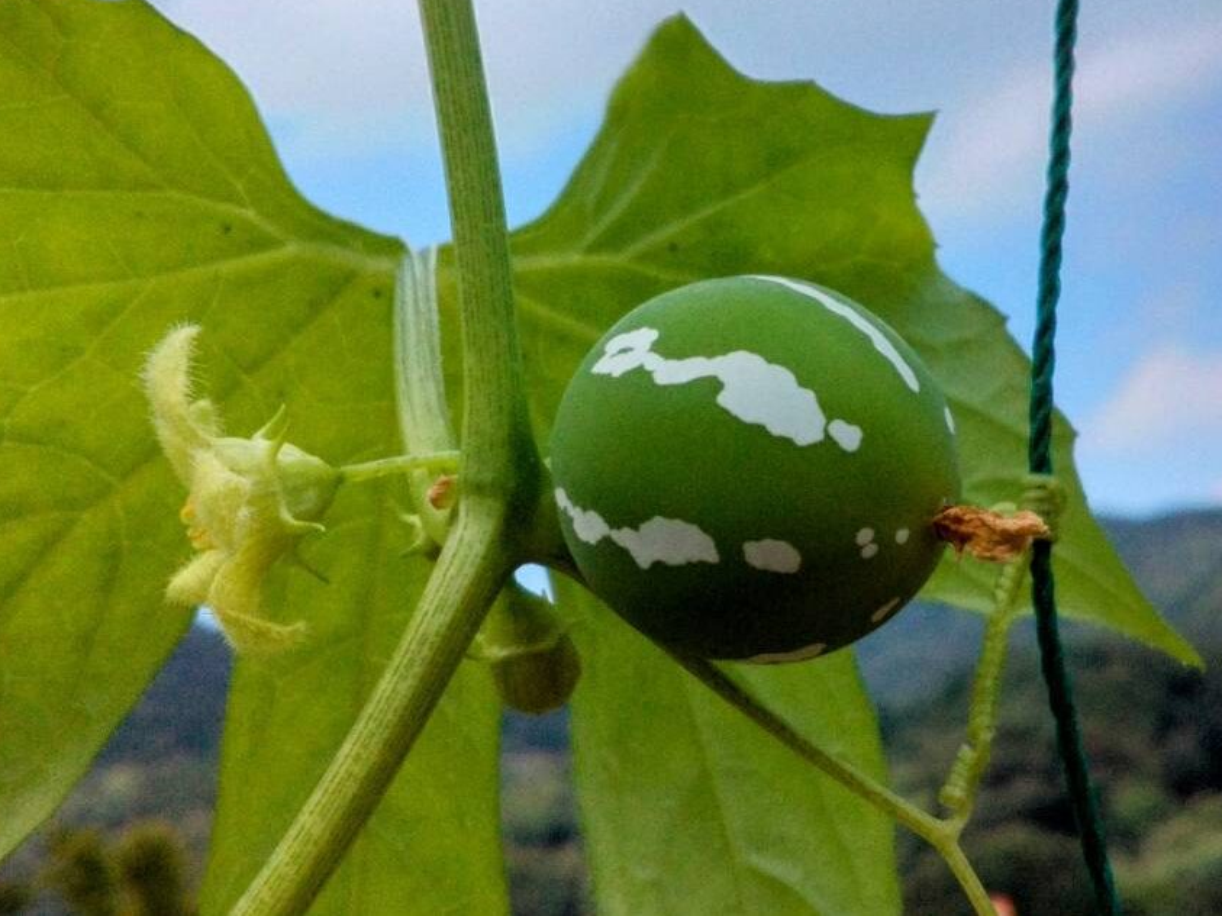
the green round fruit located at 753,468 physical width: 2 cm
camera depth of the green round fruit located at 753,468: 11 cm
depth reading for the dried brown stem tip located at 989,531: 11 cm
